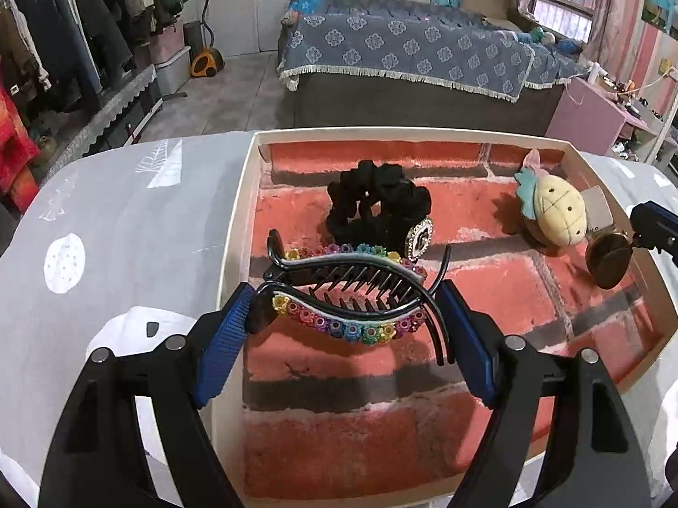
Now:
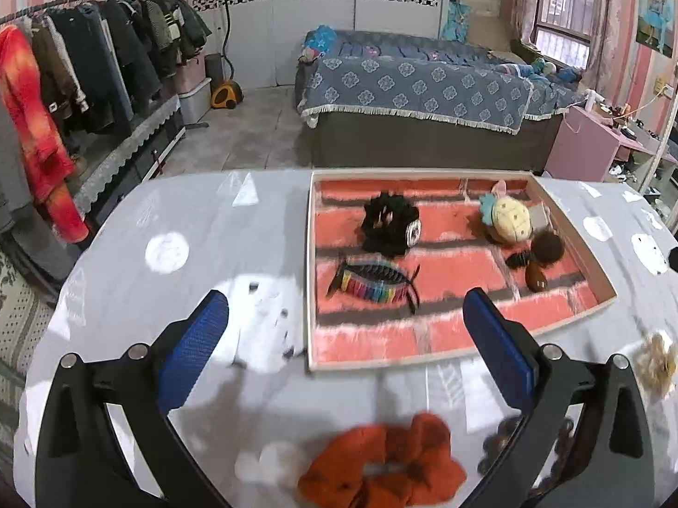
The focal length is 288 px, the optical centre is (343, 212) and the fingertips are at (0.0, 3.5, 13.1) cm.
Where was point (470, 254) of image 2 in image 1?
[504, 265]
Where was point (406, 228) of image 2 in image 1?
[410, 231]
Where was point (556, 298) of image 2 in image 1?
[612, 327]
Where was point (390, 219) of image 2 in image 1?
[378, 211]
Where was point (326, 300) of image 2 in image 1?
[257, 351]
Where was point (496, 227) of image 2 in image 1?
[540, 222]
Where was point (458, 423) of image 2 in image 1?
out of view
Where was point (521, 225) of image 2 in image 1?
[577, 221]
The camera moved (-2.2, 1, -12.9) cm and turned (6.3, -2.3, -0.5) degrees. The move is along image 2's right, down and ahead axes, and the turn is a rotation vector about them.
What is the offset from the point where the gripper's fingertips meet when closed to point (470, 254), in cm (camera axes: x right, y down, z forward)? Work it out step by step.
Same point in image 1: (504, 265)
Lens distortion: too large to triangulate
Depth by eye ~ 29.5 cm
Right of the camera ~ 14.0 cm
Down from the camera ~ 4.7 cm
From the fingertips = (right, down, depth) - fingertips = (14.0, 4.7, 29.5) - (0.0, 3.5, 13.1) = (14.0, 1.2, 16.4) cm
Between the fingers? no
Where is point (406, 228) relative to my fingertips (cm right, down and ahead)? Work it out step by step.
Same point in image 1: (410, 231)
Lens distortion: small
Corrected for the turn = (410, 231) rotated by (-6.3, 2.3, 0.5) degrees = (423, 264)
Parallax in y = 264 - 228 = 36 px
Pixels from centre = 264 - 212 = 52 px
Depth = (focal length * move down - pixels from centre * move ahead) / parallax = (288 * 1 - 52 * (-12.9)) / 36 = (288 - (-670.8)) / 36 = 958.8 / 36 = 26.6 cm
Right of the camera = (x - centre x) * depth / focal length = (406 - 343) * 26.6 / 288 = 5.8 cm
Down from the camera = (y - centre y) * depth / focal length = (228 - 212) * 26.6 / 288 = 1.5 cm
From the fingertips = (right, down, depth) - fingertips = (5.8, 1.5, 26.6) - (0.0, 3.5, 13.1) = (5.8, -2.0, 13.5) cm
Between the fingers? no
